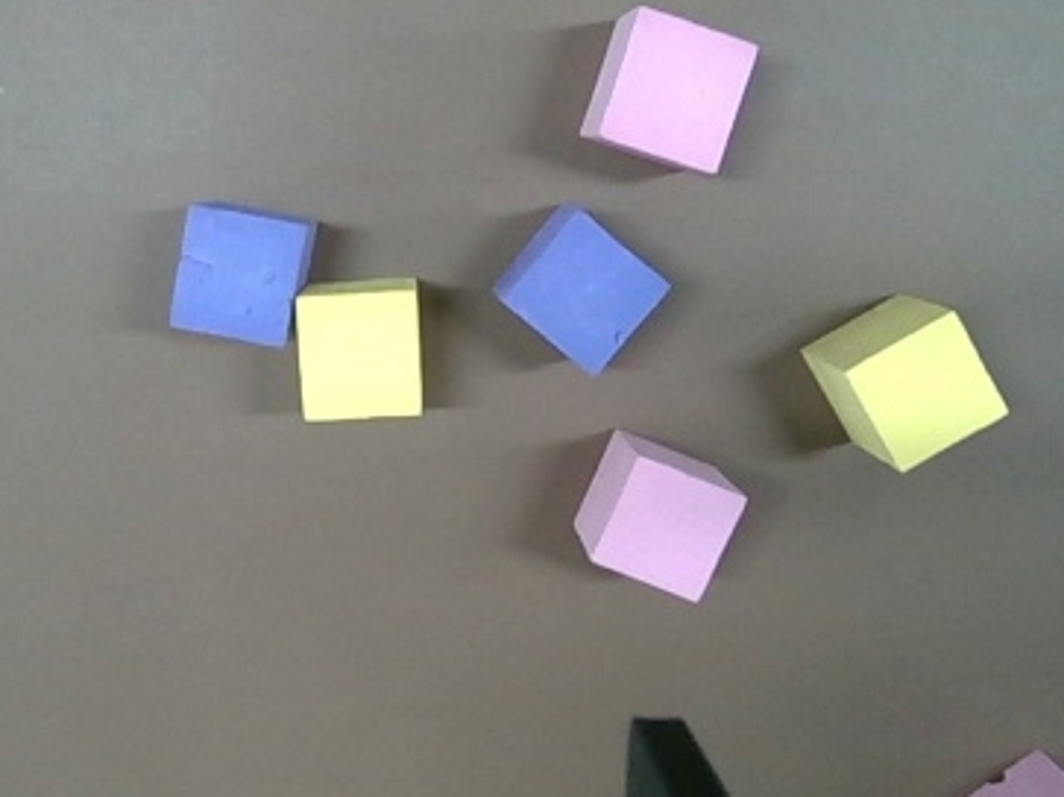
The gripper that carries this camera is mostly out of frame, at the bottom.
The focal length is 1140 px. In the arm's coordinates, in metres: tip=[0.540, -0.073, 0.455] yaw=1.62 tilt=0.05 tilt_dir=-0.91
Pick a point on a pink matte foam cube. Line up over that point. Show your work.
Pink matte foam cube: at (660, 511)
Where the gripper would land: (382, 375)
Offset right in the image ≈ 0.137 m
Offset up in the image ≈ -0.069 m
Image right, in the arm's axes = (cos(yaw), sin(yaw)) = (cos(1.62), sin(1.62)) = (-0.049, 0.999)
Image up, in the arm's axes = (-sin(yaw), cos(yaw)) = (-0.999, -0.049)
Move = offset right × image right + offset up × image up = 0.137 × (-0.049, 0.999) + (-0.069) × (-0.999, -0.049) = (0.062, 0.140) m
Goal = tip + move = (0.540, -0.073) + (0.062, 0.140) = (0.602, 0.067) m
Length of the move = √(0.062² + 0.140²) = 0.153 m
Lined up before the move (within 0.02 m)? 0.153 ≥ 0.02, so no
